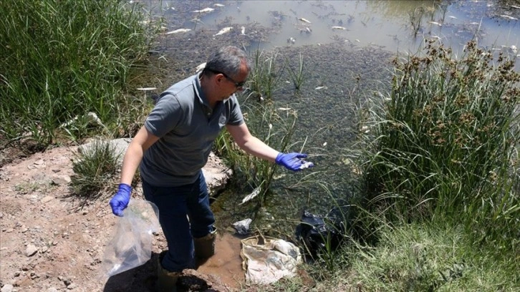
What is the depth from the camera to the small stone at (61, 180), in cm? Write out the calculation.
Opposite edges: (52, 180), (70, 178)
Physical size parallel to the image plane ≈ 15.4 cm
Apparent size = sqrt((70 - 52)^2 + (180 - 178)^2) = 18 px
Focal length ≈ 480 px
Depth = focal length * physical size / apparent size = 480 * 15.4 / 18 = 410.7 cm
